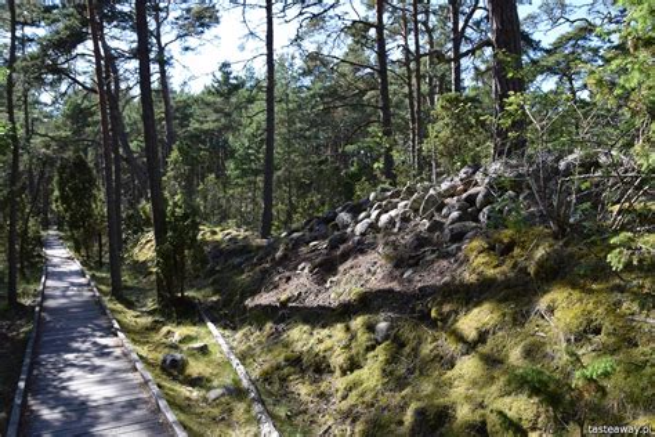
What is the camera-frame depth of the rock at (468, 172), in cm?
760.4
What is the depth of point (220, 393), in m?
6.477
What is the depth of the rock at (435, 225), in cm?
699.2
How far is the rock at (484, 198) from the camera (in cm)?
661.7
